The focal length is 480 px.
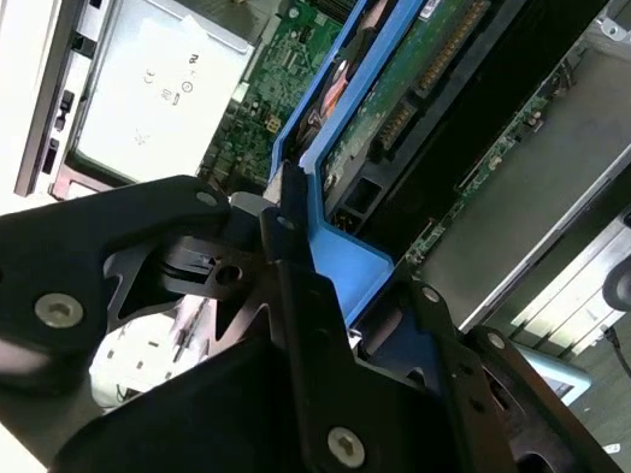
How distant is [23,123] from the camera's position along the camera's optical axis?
0.283 meters

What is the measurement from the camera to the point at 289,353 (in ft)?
0.246

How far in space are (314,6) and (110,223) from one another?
0.360m

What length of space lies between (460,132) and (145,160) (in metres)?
0.243

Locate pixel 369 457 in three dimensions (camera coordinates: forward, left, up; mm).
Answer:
(65, -7, -31)

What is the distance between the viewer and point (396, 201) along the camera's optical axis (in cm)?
12.9

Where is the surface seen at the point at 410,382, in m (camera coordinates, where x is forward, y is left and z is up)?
(0.093, -0.018, -0.028)

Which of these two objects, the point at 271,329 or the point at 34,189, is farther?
the point at 34,189

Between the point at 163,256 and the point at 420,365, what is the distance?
2.32 inches

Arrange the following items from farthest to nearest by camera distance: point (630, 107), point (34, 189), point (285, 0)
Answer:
point (285, 0) > point (630, 107) > point (34, 189)

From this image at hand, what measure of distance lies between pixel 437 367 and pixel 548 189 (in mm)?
321

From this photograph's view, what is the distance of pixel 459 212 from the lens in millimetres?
494

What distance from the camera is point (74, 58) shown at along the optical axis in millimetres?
269

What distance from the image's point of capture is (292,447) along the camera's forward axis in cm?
6.3

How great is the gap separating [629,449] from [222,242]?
2547 mm

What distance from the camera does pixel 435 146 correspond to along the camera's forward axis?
0.400 ft

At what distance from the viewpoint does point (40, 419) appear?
6.1 centimetres

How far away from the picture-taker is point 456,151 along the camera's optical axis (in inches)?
4.80

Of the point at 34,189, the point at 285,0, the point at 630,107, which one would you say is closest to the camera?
the point at 34,189

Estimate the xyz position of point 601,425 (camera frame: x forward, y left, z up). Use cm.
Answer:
(196.9, -117.9, -78.0)

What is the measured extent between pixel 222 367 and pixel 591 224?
0.323 metres

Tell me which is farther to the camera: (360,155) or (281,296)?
(360,155)
